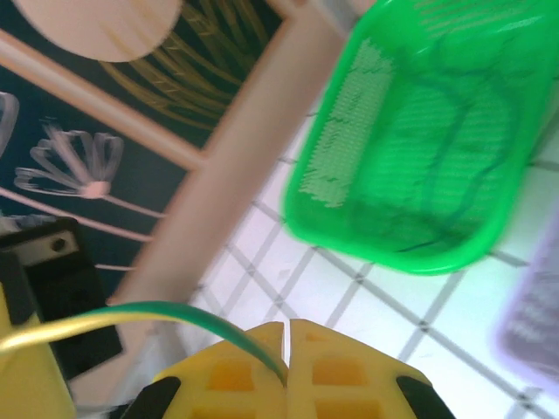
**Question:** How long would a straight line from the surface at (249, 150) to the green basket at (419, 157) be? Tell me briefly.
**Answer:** About 38.1 cm apart.

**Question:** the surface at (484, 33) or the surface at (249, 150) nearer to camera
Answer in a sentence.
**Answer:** It's the surface at (484, 33).

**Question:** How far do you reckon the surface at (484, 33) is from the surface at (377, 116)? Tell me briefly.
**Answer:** Around 16.3 cm, point to point.

